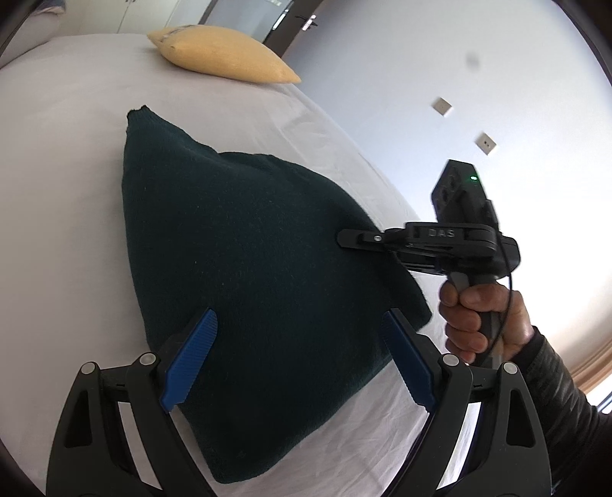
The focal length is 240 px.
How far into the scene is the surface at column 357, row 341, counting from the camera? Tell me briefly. Close to 16.9 cm.
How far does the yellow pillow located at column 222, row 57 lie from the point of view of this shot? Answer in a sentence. The depth is 43.4 cm.
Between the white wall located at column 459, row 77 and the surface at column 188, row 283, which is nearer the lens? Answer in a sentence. Pretty sure it's the surface at column 188, row 283.
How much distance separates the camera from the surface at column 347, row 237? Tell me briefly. Depth: 21.1 cm.
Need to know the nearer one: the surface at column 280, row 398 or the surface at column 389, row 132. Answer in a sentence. The surface at column 280, row 398 is nearer.
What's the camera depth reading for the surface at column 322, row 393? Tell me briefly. About 14.0 cm.
